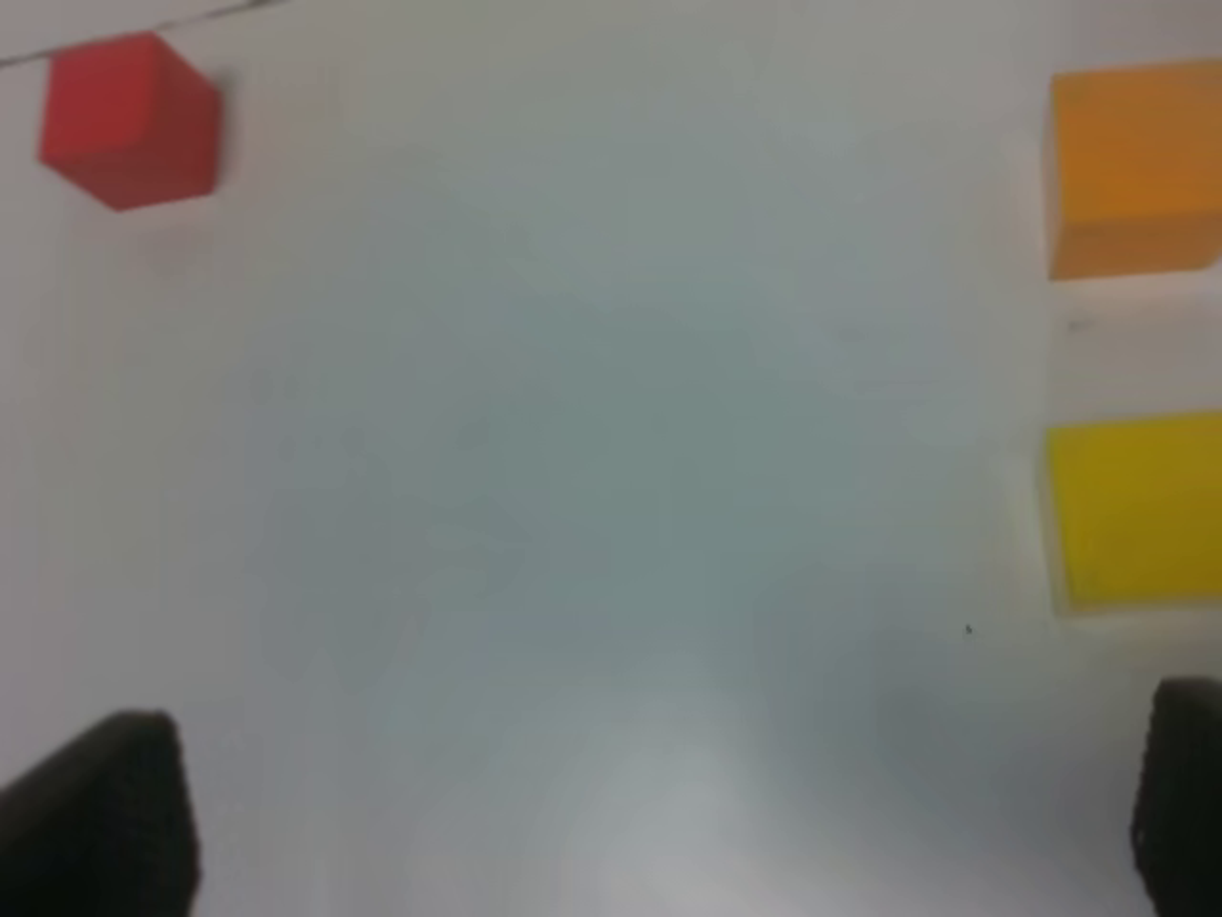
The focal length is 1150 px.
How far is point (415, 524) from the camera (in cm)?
34.8
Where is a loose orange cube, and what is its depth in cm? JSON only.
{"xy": [1135, 167], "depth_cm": 28.0}
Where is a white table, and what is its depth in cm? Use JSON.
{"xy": [611, 478], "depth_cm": 33.5}
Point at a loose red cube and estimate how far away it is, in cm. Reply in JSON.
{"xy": [130, 119], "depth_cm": 36.3}
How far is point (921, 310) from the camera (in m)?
0.323
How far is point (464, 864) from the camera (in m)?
0.318
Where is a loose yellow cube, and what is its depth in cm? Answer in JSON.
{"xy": [1135, 507], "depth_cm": 26.1}
